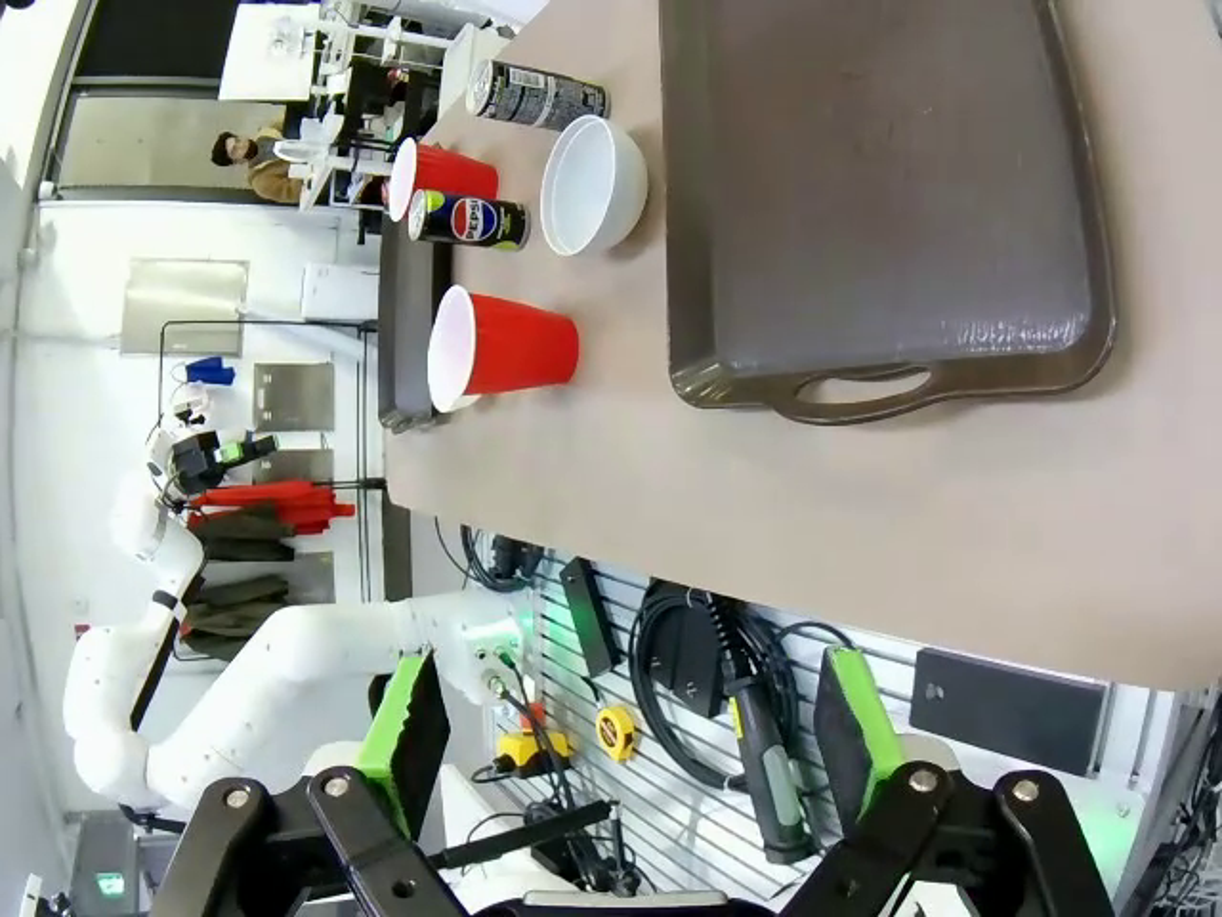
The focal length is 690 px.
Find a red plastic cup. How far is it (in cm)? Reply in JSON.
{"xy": [493, 344], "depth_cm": 54.4}
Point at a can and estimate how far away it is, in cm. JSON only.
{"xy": [510, 94], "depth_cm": 49.9}
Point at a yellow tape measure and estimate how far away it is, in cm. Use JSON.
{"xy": [613, 725], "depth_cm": 81.3}
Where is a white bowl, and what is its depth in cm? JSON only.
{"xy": [579, 190], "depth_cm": 55.4}
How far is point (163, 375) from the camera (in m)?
3.23
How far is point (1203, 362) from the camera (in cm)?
20.1
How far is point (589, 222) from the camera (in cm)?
55.5
